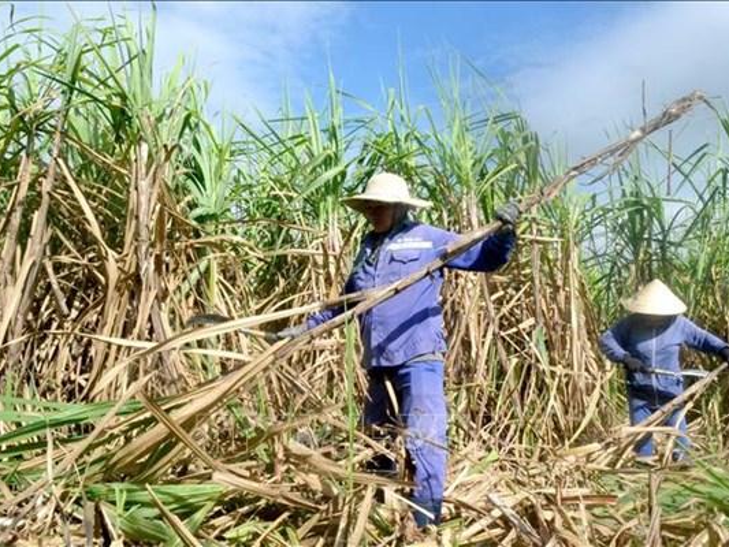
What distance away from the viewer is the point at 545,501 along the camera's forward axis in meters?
3.05

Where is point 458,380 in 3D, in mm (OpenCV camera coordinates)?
(444, 506, 4900)

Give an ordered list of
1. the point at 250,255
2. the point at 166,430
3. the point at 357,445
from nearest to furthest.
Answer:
the point at 166,430
the point at 357,445
the point at 250,255

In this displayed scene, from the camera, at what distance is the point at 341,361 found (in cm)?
459

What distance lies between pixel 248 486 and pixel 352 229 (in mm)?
2432

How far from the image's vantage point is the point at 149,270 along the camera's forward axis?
3.61m

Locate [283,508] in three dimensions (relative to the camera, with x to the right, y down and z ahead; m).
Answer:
(-0.21, 0.62, 2.73)

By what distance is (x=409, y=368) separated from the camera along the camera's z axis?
3.54 m

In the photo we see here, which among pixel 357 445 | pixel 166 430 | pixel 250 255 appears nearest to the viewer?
pixel 166 430

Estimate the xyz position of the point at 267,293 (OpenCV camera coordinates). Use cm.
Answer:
(-47, 10, 506)

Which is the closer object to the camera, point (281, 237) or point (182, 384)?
point (182, 384)

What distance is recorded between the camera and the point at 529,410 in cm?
494

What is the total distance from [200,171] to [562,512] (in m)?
2.32

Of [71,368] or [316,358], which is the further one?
[316,358]

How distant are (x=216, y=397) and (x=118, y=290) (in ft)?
3.97

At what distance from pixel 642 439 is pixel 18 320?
7.30 feet

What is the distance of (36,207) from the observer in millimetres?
3663

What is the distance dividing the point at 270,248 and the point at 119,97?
1.46 meters

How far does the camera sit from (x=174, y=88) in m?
4.14

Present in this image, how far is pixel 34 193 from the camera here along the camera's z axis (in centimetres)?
365

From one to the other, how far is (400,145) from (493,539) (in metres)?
2.80

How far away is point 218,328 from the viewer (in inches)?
105

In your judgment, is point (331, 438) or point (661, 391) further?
point (661, 391)
